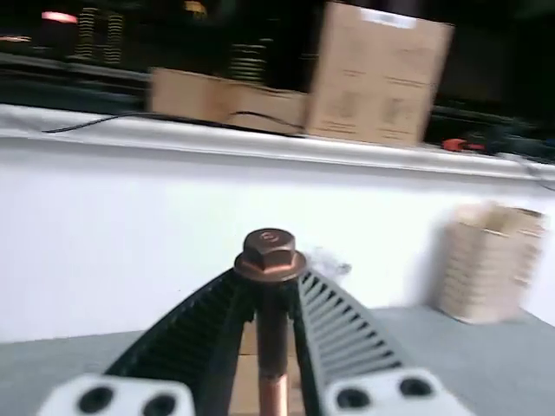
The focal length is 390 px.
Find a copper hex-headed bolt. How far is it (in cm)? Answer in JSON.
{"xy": [269, 259], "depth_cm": 11.4}
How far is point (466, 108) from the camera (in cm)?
69.9
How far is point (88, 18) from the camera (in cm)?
52.6
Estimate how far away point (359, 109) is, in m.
0.504
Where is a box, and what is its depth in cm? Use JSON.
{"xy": [179, 94], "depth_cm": 47.6}
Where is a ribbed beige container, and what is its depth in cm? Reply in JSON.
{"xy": [494, 238], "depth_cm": 57.2}
